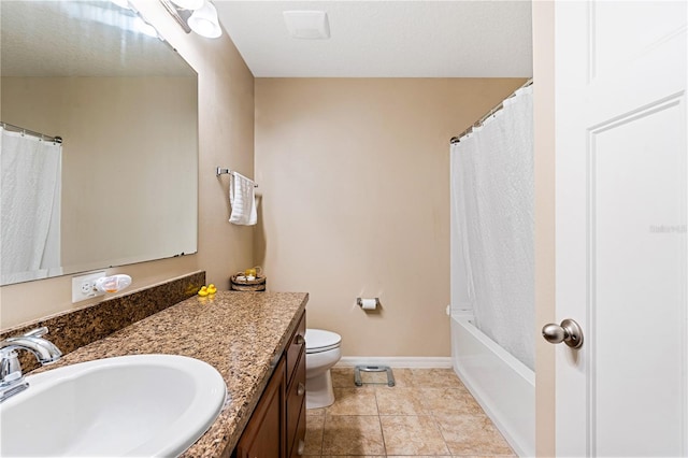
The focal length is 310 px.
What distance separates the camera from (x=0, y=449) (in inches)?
20.3

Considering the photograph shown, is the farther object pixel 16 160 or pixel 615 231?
pixel 16 160

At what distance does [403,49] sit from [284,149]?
116 cm

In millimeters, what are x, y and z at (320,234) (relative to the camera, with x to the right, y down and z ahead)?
(-192, 49, 2611)

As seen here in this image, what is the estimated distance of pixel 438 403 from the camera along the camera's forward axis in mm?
2047

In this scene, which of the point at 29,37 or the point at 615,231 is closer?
the point at 615,231

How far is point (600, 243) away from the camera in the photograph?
25.0 inches

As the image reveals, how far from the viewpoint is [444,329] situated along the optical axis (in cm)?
260

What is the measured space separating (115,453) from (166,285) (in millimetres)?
757

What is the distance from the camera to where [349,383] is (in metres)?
2.31

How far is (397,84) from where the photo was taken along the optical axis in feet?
8.56

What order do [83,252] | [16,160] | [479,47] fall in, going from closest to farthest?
[16,160] < [83,252] < [479,47]

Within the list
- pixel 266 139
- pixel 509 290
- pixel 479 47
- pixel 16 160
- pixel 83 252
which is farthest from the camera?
pixel 266 139

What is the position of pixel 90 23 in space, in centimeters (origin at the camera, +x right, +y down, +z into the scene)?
(-79, -65, 99)

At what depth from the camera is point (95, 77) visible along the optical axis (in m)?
0.99

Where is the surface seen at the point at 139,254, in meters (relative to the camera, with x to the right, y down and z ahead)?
(-0.77, 0.10, 1.19)

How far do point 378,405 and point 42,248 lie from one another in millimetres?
1902

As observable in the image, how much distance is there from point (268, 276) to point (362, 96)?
1690 millimetres

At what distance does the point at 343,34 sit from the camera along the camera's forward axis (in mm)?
2041

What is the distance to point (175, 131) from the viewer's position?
1428 millimetres

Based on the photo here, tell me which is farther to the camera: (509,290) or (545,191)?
(509,290)

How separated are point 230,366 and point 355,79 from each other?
2473 mm

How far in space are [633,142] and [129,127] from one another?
4.71 feet
